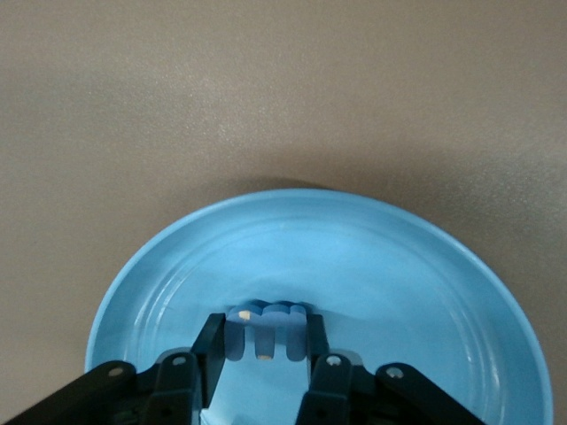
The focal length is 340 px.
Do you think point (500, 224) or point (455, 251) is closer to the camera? point (455, 251)
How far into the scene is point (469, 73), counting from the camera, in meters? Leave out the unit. 0.142
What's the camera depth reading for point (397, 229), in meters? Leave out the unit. 0.139
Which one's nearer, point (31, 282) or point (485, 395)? point (485, 395)
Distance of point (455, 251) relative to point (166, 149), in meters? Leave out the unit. 0.132
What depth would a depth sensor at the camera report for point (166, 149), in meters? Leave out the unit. 0.161
